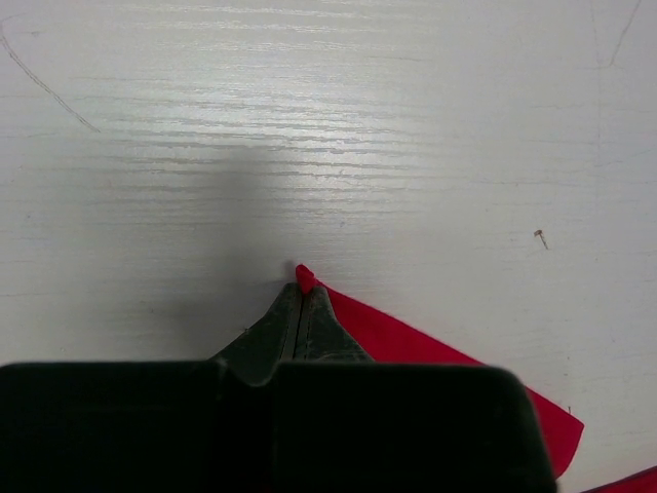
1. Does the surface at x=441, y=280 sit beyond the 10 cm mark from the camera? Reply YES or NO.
YES
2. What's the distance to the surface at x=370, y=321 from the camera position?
Somewhere near 15.7 cm.
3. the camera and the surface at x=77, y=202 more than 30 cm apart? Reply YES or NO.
NO
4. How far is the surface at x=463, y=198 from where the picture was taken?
It's 15.6 cm away.
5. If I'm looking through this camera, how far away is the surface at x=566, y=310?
Its depth is about 17.4 cm.
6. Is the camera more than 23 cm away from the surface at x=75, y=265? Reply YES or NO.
NO
